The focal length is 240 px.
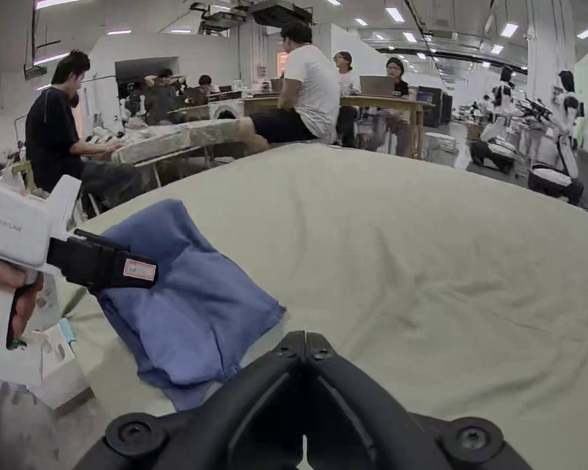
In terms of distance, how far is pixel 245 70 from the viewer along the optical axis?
6291 mm

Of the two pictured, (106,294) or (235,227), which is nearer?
(106,294)

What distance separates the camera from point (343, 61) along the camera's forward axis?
2213 millimetres

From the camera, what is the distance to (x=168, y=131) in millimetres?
1451

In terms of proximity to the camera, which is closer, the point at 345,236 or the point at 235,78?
the point at 345,236

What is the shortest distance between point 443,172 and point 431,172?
6.0cm

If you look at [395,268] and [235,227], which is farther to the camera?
[235,227]

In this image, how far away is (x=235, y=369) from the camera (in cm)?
21.9

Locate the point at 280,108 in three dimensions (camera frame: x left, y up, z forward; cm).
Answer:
(9.7, 82.4, 145.0)

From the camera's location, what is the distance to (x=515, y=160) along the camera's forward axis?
7.658 feet

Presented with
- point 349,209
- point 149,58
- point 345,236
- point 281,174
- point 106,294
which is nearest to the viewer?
point 106,294

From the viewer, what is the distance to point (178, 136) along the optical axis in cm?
144.9

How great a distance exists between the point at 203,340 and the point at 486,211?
2.221 feet

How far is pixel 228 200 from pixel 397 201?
1.399 ft

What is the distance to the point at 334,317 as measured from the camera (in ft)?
0.915

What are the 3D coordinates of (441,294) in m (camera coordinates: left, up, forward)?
(-0.202, -0.084, 0.291)

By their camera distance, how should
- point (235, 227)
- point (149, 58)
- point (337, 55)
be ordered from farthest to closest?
point (149, 58) > point (337, 55) > point (235, 227)

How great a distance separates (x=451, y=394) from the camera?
17.3cm

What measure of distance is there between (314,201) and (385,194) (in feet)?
0.641

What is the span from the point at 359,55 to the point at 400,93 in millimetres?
6127

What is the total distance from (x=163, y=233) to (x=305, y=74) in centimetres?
140.3

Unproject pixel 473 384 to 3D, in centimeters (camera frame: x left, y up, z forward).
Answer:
(-18.1, -15.8, 17.4)

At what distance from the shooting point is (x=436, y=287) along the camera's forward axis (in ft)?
0.998
